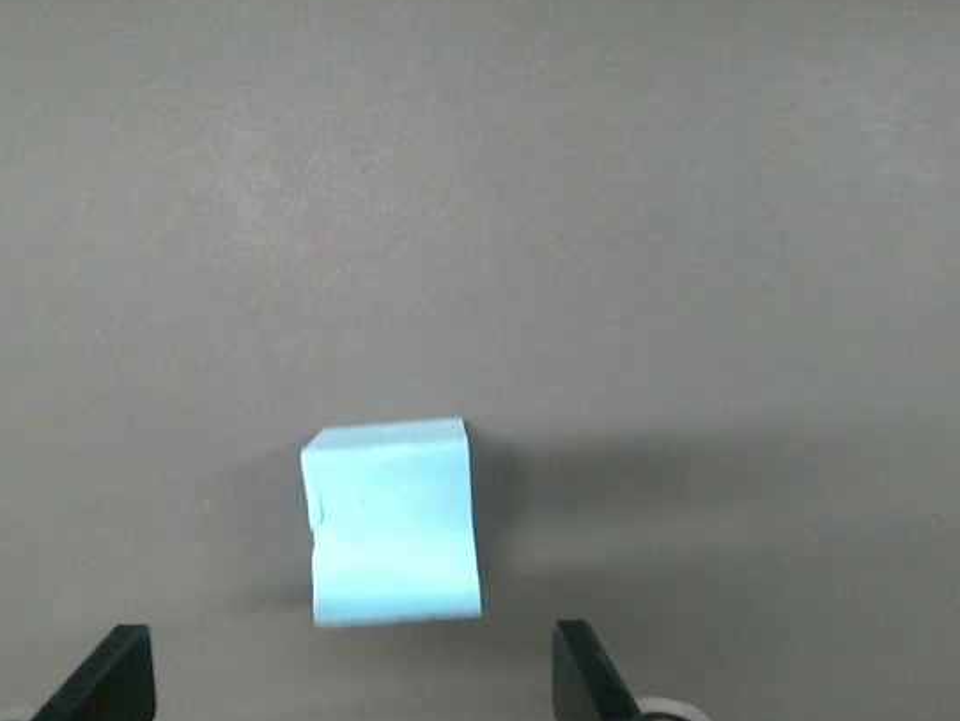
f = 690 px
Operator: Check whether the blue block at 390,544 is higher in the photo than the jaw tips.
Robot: Yes.
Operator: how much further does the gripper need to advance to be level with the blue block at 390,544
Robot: 6 centimeters or so.
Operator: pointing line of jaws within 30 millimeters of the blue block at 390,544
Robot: Yes
